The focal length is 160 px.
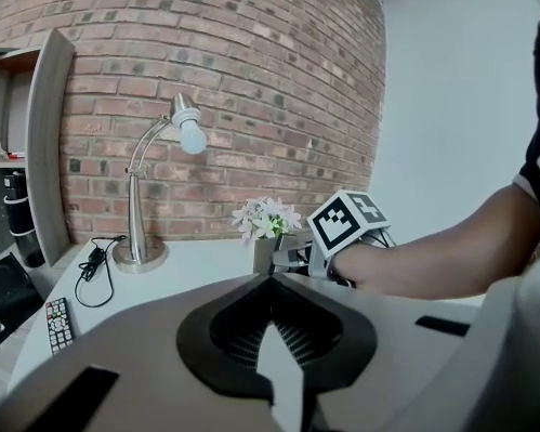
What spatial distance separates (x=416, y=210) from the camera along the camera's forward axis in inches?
27.04

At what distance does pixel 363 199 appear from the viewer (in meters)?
0.21

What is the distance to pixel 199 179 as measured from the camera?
476mm

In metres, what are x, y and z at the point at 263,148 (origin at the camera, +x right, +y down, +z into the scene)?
(-0.022, -0.230, 0.530)

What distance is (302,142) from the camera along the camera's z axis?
23.17 inches

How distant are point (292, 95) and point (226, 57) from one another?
10.35 inches

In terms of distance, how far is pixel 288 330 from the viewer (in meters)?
0.09

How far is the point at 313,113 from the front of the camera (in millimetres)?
558

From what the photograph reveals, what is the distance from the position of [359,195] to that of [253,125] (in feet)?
1.38

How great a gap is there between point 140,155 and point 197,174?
0.18 m

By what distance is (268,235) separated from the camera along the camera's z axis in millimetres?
422

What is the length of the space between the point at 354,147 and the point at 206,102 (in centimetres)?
71.1

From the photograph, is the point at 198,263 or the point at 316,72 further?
the point at 316,72

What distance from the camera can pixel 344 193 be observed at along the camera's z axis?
19.9cm

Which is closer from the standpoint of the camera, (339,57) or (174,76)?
(174,76)

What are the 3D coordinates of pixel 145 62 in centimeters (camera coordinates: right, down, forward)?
(-34.7, -41.1, 26.3)

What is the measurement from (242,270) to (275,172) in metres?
0.35

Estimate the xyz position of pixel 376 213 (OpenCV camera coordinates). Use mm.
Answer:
(139, 0, 194)

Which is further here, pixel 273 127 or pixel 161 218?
pixel 273 127

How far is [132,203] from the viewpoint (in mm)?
327

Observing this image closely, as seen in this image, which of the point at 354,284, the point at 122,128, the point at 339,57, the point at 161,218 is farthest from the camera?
the point at 339,57

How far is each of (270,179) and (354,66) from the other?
2.350ft

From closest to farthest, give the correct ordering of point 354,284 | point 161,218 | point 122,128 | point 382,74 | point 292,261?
point 354,284 < point 292,261 < point 122,128 < point 161,218 < point 382,74
